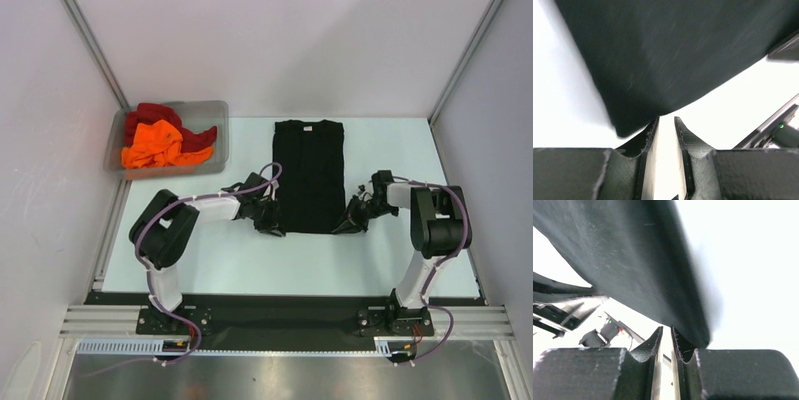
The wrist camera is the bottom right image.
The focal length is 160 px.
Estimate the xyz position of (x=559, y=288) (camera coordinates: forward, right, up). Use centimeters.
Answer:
(23.6, -15.7, 1.6)

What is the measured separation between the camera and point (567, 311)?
248mm

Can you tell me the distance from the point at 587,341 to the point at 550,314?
36.1 cm

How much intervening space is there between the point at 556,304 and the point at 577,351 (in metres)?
0.245

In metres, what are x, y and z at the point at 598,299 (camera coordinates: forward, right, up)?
(0.272, -0.114, 0.000)

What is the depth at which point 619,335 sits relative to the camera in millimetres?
641

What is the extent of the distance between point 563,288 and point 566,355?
241mm

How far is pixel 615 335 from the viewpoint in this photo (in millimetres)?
621

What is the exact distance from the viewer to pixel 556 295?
0.235 meters

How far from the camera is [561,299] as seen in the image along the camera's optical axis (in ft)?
0.786

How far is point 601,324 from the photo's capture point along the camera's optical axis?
0.642m

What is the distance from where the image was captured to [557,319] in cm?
24.2

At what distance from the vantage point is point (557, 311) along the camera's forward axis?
9.44 inches

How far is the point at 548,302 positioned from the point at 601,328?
0.411 metres

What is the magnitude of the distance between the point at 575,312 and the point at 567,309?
1.4 cm

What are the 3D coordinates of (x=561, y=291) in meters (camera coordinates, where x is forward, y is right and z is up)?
(0.238, -0.156, 0.012)

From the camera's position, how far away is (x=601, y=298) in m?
0.272
